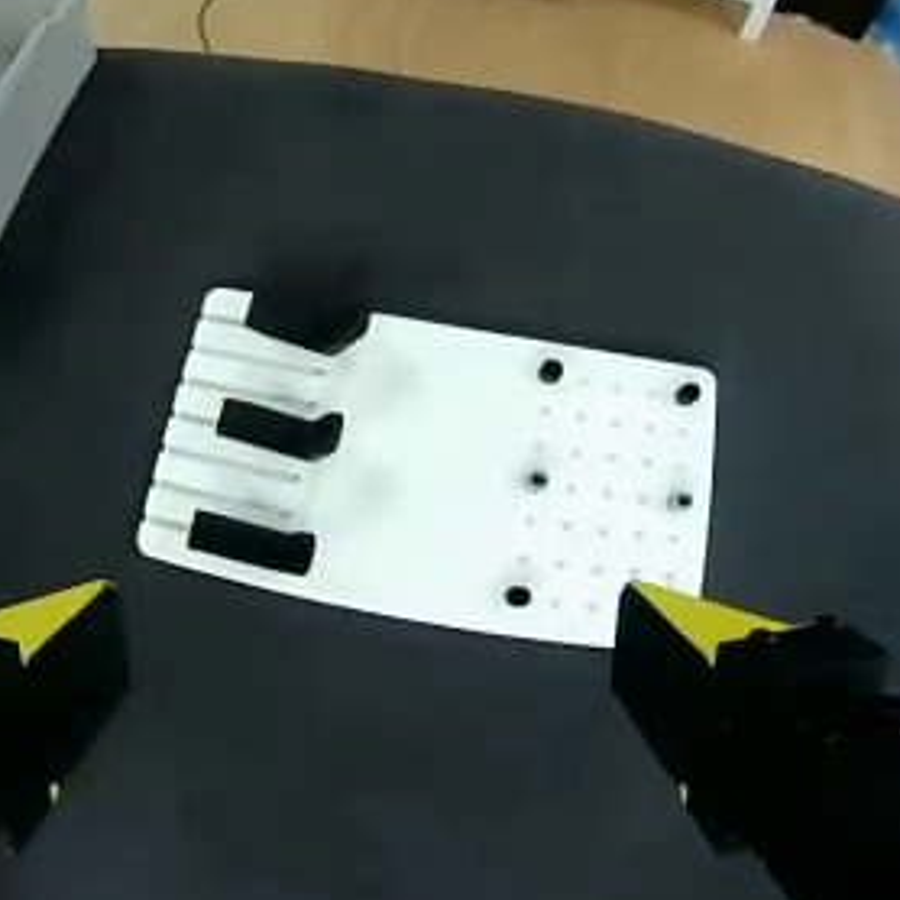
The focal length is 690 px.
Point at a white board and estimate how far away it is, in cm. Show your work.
Location: (480, 480)
Edges: (410, 617), (458, 329)
Span in pixels = √((458 - 410)² + (617 - 329)²) = 292 px
True span ≈ 15.5 cm
Distance = focal length × true span / span in pixels = 690 × 15.5 / 292 = 36.6 cm
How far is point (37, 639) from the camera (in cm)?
7.8
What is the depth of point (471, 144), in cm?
42.9
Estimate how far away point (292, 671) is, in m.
0.319
